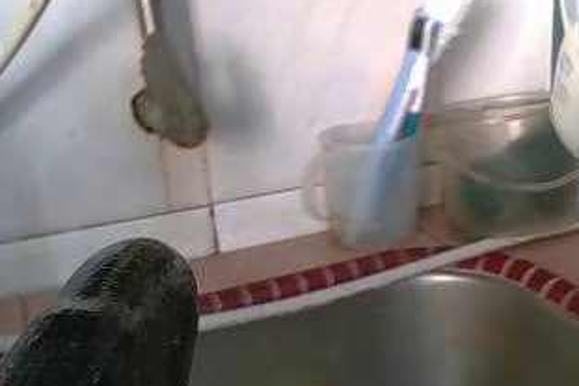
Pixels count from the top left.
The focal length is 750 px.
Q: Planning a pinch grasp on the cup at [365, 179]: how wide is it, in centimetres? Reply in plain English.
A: The cup at [365, 179] has a width of 8.6 cm.
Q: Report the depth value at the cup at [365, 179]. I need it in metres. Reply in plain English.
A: The camera is separated from the cup at [365, 179] by 0.516 m.
